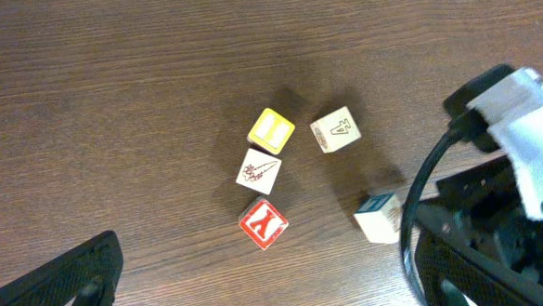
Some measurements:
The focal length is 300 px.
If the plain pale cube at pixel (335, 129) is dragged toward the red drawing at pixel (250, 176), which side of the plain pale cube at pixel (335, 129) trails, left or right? right
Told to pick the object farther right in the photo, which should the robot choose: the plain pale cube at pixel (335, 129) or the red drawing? the plain pale cube
